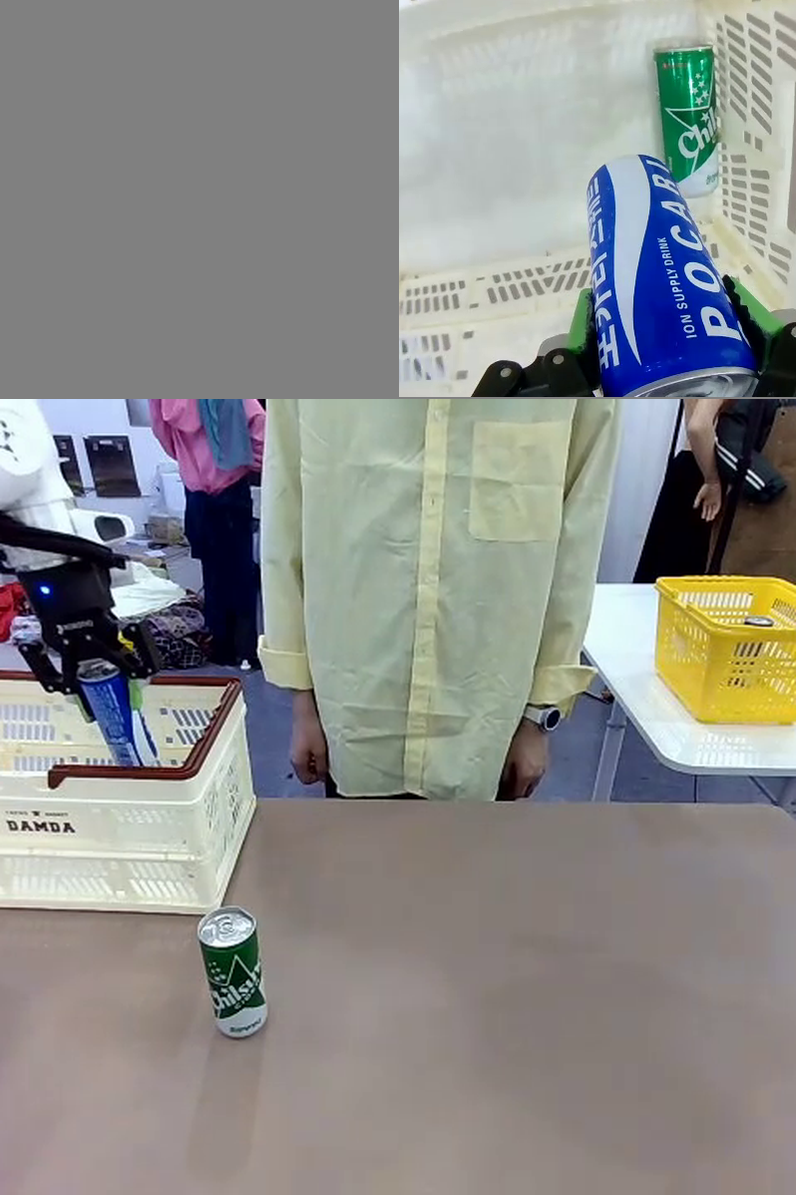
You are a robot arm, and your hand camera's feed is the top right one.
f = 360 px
the green can @ (690,119) breadth = 2 in
the blue can @ (658,289) range from camera = 4 in
the green can @ (690,119) depth estimate = 12 in
measured distance the green can @ (690,119) to the blue can @ (658,289) = 8 in
